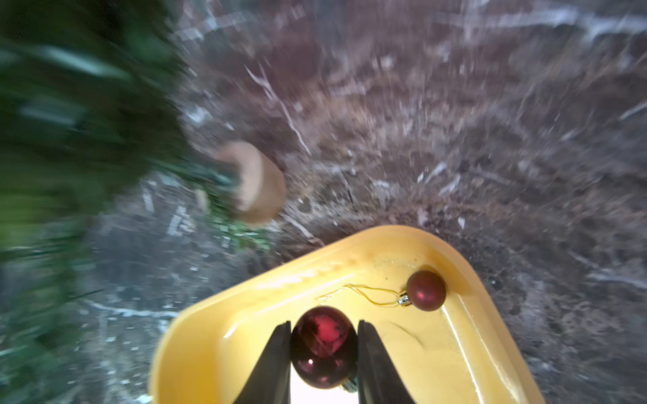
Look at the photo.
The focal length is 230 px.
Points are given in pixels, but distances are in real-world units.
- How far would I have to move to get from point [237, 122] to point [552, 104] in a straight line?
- 32.9 centimetres
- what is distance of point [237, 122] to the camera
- 30.4 centimetres
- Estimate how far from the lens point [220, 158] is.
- 22.6 centimetres
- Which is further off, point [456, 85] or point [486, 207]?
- point [456, 85]
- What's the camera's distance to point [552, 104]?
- 19.3 centimetres
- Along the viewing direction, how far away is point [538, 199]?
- 18.0 centimetres
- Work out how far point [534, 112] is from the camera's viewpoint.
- 19.5 centimetres
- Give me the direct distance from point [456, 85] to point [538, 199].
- 12.1 centimetres
